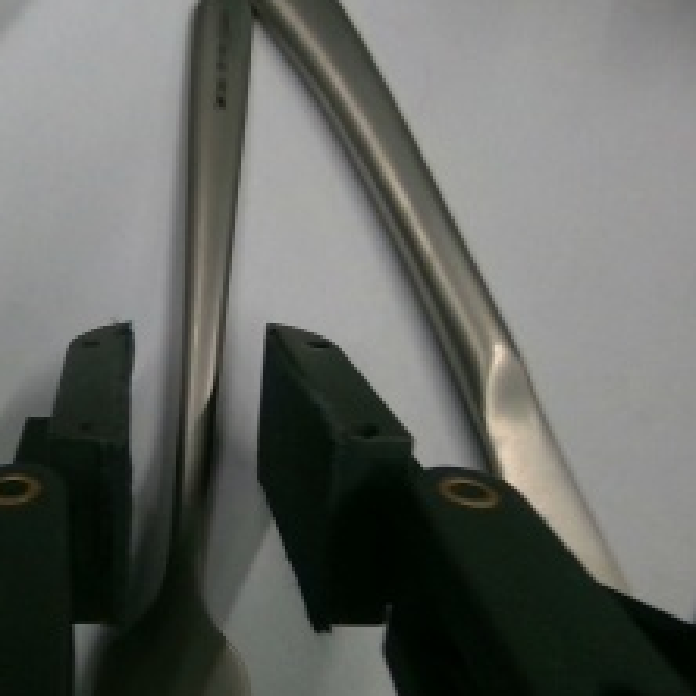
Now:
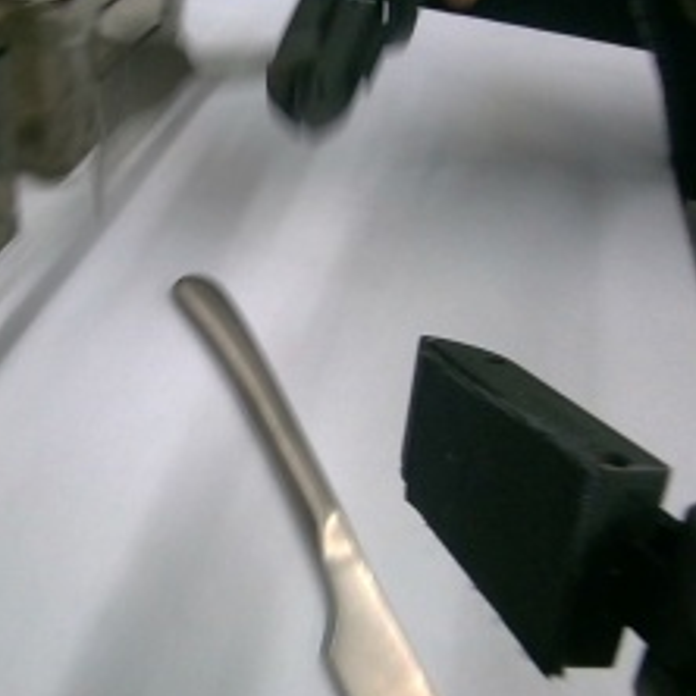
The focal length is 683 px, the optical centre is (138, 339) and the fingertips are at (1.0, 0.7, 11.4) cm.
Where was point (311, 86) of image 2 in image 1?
out of view
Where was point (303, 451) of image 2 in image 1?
[458, 254]
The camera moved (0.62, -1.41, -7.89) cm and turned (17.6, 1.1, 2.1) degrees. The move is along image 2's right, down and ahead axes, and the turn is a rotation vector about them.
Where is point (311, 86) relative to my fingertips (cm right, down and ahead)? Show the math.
In image 1: out of view, so can't triangulate
Depth ≈ 19.6 cm
Right of the camera = (x - centre x) · depth / focal length = (311 - 138) · 19.6 / 683 = 5.0 cm
Down from the camera = (y - centre y) · depth / focal length = (86 - 339) · 19.6 / 683 = -7.3 cm
From the fingertips = (right, down, depth) - fingertips = (5.0, -7.3, 19.6) - (1.0, 0.7, 11.4) = (4.0, -8.0, 8.2) cm
Between the fingers? no
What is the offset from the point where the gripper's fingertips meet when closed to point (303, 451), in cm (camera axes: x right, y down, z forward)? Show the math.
In image 1: (458, 254)
Lens distortion: small
Corrected for the turn = (458, 254) rotated by (-17.6, -1.1, -2.1) degrees = (445, 454)
Parallax in x = 445 - 303 = 142 px
Pixels from centre = 445 - 138 = 307 px
Depth = (focal length · move right - pixels from centre · move ahead) / parallax = (683 · 0.62 - 307 · (-7.89)) / 142 = (423.46 - (-2422.23)) / 142 = 2845.69 / 142 = 20.0 cm
Right of the camera = (x - centre x) · depth / focal length = (303 - 138) · 20.0 / 683 = 4.8 cm
Down from the camera = (y - centre y) · depth / focal length = (451 - 339) · 20.0 / 683 = 3.3 cm
From the fingertips = (right, down, depth) - fingertips = (4.8, 3.3, 20.0) - (1.0, 0.7, 11.4) = (3.8, 2.6, 8.6) cm
Between the fingers? no
